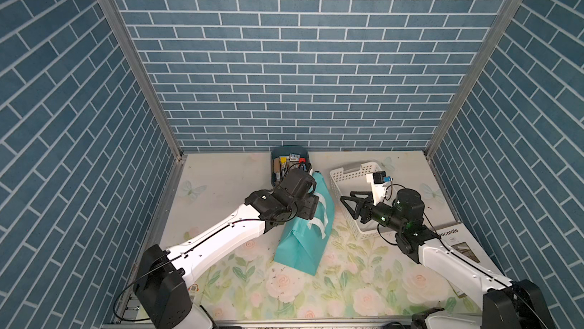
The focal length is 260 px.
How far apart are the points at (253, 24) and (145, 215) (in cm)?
79.2
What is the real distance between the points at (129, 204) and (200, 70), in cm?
53.1
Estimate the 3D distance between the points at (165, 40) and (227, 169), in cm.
53.4
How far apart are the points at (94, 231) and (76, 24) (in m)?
0.550
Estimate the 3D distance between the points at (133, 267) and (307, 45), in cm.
97.7
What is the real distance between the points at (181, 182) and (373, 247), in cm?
82.3
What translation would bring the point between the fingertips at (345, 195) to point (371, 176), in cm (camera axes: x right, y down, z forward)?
5.6, -5.8, -8.3
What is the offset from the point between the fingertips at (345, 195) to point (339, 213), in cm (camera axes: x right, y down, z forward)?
1.6, 8.6, 21.1
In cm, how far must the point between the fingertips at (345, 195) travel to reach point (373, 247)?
26.1
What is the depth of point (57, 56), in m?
0.628
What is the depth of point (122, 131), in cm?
87.6
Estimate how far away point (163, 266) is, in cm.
48.0
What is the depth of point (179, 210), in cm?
104.7
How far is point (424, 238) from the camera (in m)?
0.633
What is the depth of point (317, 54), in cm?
91.8
